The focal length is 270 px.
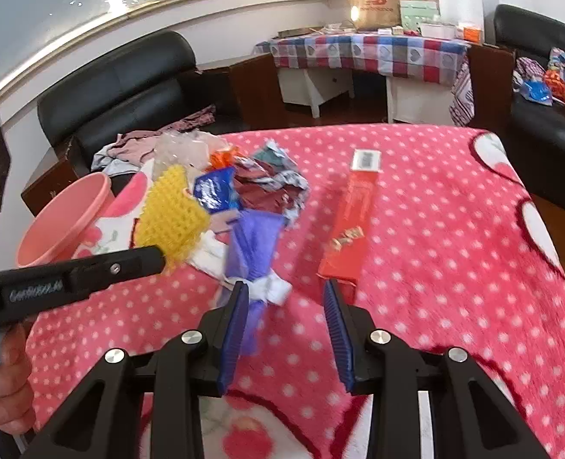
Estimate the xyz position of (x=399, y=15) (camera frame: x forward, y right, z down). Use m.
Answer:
(0.991, 0.640, -1.161)

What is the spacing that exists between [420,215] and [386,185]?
0.05 m

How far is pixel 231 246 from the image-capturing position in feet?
0.57

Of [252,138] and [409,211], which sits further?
[252,138]

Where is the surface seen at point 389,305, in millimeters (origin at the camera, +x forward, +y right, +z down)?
(163, 72, 52)

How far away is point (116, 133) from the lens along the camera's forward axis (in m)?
0.91

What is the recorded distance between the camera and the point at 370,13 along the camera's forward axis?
1.08m

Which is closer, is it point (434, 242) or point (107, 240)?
point (434, 242)

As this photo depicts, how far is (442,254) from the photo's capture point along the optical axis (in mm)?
177

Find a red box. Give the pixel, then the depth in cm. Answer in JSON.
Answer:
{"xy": [350, 228], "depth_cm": 16.6}

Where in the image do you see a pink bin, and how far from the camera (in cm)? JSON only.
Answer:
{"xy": [65, 218], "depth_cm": 39.2}

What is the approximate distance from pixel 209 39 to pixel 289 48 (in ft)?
1.58

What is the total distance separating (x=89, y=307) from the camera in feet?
0.69

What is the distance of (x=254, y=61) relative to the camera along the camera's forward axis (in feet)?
2.40

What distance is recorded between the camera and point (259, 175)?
0.650ft

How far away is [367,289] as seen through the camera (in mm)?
176

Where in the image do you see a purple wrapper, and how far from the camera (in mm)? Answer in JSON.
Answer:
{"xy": [256, 238], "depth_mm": 177}

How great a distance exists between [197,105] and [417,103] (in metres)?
1.01

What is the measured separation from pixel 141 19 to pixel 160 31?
0.14m

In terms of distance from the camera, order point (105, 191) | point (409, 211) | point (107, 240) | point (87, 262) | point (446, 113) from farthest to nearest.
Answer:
point (446, 113), point (105, 191), point (107, 240), point (409, 211), point (87, 262)

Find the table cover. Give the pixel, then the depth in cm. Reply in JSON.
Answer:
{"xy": [456, 262], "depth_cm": 16.8}

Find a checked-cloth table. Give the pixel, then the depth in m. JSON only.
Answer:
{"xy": [370, 51], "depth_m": 0.971}
